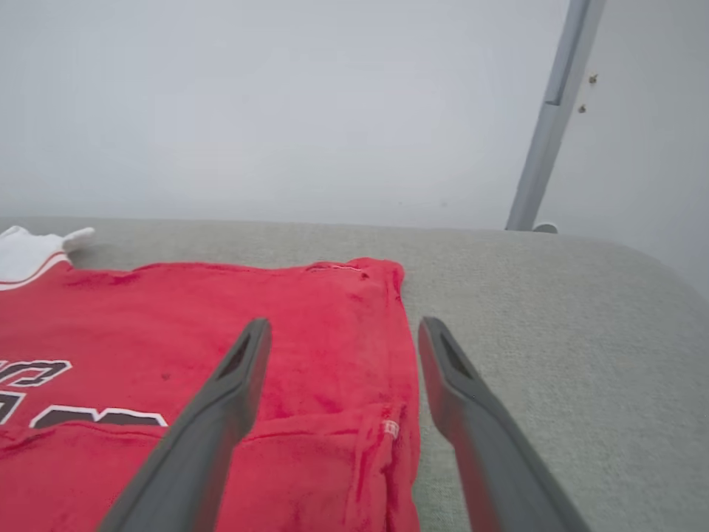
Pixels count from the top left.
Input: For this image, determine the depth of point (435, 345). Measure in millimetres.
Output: 93 mm
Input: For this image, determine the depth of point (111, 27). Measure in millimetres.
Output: 429 mm
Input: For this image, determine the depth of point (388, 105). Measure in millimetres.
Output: 491 mm
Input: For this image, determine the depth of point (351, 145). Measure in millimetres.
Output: 524 mm
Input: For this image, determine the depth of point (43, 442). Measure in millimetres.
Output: 175 mm
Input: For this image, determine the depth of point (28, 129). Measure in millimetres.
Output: 508 mm
